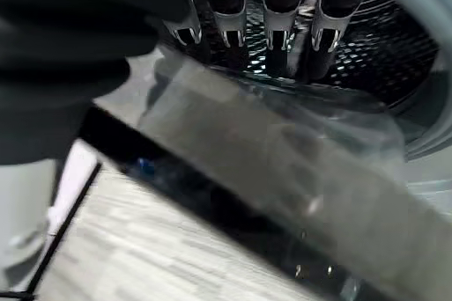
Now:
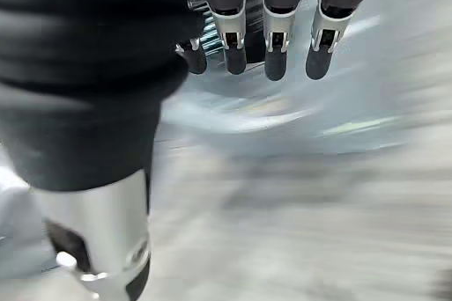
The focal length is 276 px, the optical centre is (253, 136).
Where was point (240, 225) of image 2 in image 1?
hidden
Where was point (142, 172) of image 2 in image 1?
on the gripper
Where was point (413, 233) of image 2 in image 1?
out of view
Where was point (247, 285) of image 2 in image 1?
out of view
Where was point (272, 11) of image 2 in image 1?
on the gripper
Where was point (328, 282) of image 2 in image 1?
out of view
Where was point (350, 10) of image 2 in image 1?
on the gripper
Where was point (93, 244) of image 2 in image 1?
moved
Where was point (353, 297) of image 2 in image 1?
out of view
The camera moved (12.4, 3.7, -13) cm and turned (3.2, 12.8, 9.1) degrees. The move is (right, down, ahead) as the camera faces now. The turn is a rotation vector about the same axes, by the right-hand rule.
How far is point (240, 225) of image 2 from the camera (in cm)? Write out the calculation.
Match in image 1: hidden, so can't triangulate
Depth: about 68.6 cm
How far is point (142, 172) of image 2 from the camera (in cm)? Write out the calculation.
Match in image 1: it moves with the camera, so can't triangulate
Depth: about 7.3 cm
